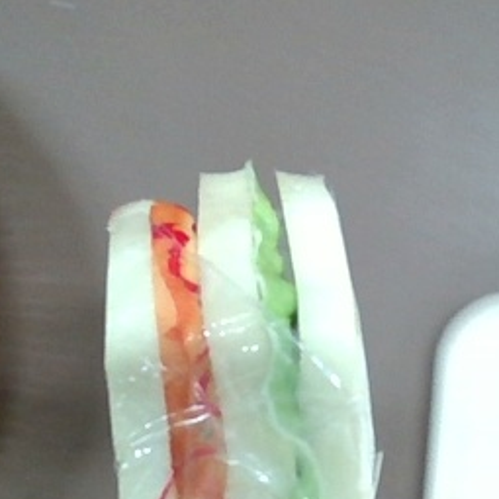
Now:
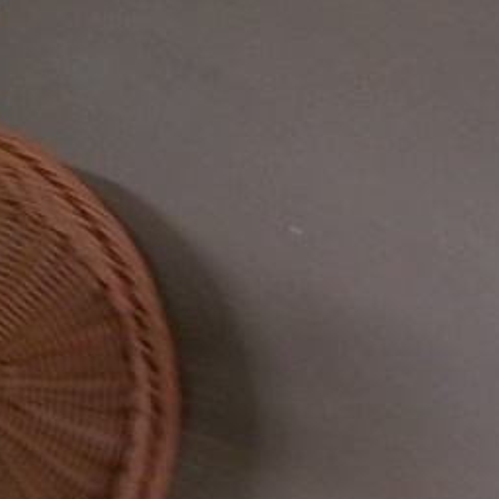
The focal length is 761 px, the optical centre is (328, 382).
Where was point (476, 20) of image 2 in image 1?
out of view
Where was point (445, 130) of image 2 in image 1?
out of view
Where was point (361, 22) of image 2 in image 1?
out of view
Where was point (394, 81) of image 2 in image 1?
out of view
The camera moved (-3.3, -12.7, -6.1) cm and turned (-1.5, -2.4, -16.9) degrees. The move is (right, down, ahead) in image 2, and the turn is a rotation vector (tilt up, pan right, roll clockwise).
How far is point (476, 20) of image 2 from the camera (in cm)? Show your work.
In image 1: out of view, so can't triangulate
Estimated depth: about 38.0 cm
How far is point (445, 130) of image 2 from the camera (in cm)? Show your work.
In image 1: out of view, so can't triangulate
Estimated depth: about 38.9 cm
